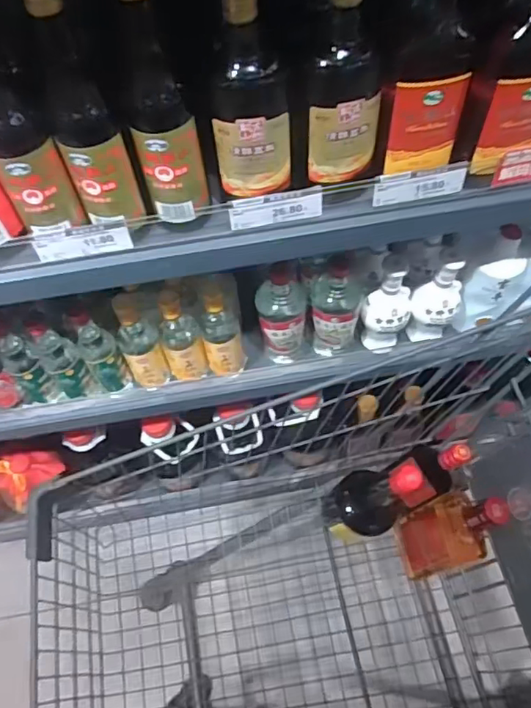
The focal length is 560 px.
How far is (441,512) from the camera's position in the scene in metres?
0.75

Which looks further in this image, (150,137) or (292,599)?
(292,599)

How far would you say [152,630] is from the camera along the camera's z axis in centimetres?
79.2

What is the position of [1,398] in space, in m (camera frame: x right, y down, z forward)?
(-0.399, 0.067, 0.848)

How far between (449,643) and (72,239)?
75.7cm

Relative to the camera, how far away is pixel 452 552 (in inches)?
29.19

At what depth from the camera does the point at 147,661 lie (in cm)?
77.1

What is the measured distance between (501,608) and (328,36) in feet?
2.33

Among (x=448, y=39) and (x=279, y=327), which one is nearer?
(x=448, y=39)

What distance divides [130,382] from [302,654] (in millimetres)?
476

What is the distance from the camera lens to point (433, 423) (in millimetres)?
852

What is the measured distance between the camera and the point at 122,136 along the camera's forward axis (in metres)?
0.52

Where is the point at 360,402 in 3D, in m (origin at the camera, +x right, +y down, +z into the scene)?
(0.182, 0.093, 1.072)

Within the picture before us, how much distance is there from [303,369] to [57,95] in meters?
0.55

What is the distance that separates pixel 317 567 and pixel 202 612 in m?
0.18

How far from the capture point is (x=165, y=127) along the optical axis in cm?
52.0

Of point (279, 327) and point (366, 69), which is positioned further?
point (279, 327)

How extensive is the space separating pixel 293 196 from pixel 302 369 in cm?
37.2

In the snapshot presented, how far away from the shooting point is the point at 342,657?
78.1 cm

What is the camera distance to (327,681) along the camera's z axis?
771mm

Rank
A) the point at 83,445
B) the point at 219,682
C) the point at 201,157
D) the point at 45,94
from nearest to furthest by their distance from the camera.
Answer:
the point at 45,94
the point at 201,157
the point at 219,682
the point at 83,445

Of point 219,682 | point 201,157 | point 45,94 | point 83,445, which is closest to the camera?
point 45,94

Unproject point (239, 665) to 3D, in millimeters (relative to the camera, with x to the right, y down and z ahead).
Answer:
(-37, 437, 787)
